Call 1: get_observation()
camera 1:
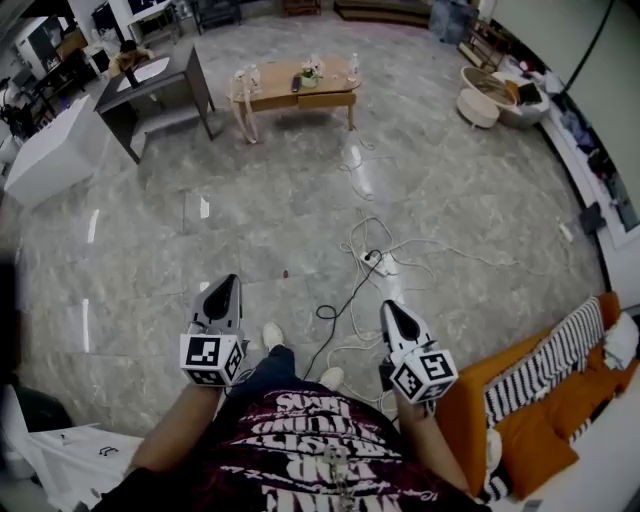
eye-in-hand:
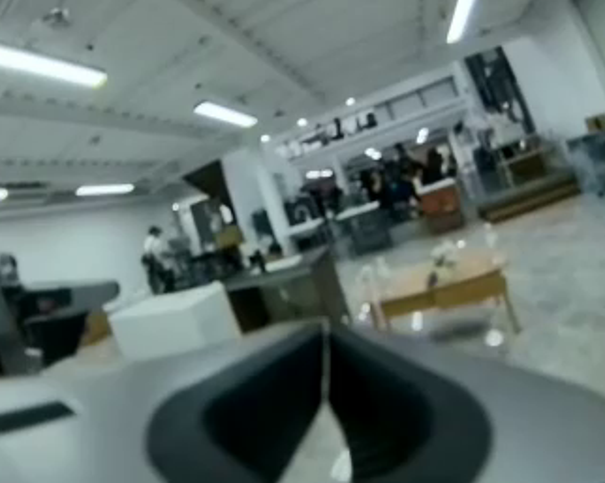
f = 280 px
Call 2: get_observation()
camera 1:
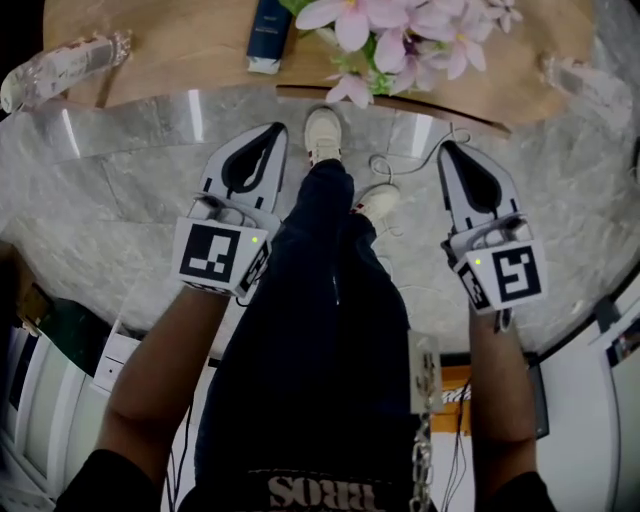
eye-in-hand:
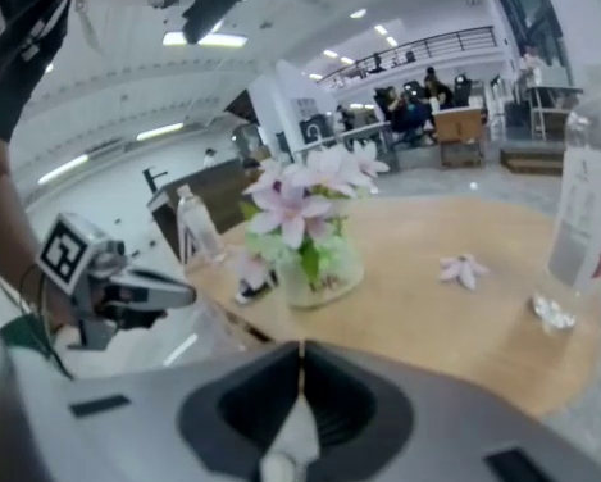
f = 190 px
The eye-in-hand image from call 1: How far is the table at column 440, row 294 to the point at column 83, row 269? 618 centimetres.
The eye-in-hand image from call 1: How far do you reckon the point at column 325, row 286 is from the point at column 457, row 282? 91 centimetres.
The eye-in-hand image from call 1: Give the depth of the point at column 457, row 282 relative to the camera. 147 centimetres.
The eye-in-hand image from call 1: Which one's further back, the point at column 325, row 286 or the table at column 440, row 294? The point at column 325, row 286.
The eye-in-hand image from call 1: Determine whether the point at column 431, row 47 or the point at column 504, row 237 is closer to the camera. The point at column 504, row 237.
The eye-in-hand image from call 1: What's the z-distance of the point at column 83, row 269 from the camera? 498 centimetres.
